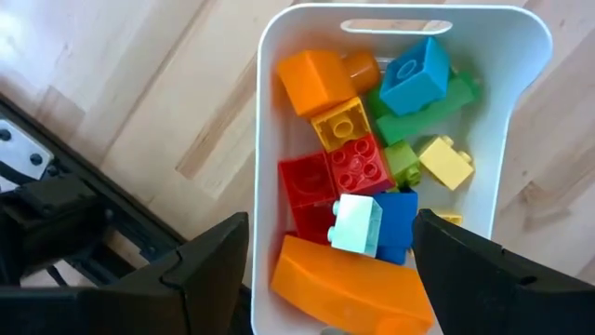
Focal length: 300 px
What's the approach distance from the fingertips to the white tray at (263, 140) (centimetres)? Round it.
6

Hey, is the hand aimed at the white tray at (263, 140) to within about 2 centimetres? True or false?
False.

